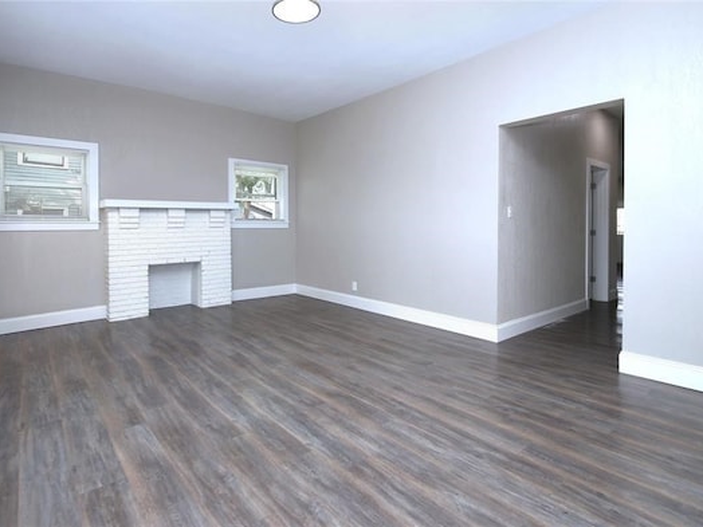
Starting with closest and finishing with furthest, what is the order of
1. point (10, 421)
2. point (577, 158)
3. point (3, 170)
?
1. point (10, 421)
2. point (3, 170)
3. point (577, 158)

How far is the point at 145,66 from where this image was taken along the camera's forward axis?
14.5ft

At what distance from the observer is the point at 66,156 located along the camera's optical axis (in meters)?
4.78

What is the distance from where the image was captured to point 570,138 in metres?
5.24

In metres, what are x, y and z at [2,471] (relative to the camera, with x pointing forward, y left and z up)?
(1.89, 1.61, -0.96)

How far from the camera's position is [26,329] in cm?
444

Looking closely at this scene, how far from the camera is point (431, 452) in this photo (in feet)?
6.92

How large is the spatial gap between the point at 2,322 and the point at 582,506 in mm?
5271

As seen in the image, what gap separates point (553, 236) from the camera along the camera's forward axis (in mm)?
5005

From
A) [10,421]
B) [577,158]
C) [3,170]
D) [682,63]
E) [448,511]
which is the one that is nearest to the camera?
[448,511]

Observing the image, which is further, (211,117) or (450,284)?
(211,117)

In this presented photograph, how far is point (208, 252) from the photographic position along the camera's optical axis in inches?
222

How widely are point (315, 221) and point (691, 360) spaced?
473 centimetres

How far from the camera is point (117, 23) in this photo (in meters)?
3.48

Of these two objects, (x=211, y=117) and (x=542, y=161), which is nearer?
(x=542, y=161)

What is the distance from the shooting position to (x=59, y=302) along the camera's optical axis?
15.4ft

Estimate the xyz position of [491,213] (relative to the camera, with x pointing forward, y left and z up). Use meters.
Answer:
(4.12, -1.36, 0.48)

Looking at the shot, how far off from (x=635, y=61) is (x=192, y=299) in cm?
553

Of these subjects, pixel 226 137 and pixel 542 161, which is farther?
pixel 226 137

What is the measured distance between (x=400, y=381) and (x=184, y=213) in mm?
3729

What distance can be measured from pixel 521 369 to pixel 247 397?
2.12m

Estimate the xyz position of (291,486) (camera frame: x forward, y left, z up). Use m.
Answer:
(1.82, 0.26, -0.97)

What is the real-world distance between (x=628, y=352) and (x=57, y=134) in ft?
19.6
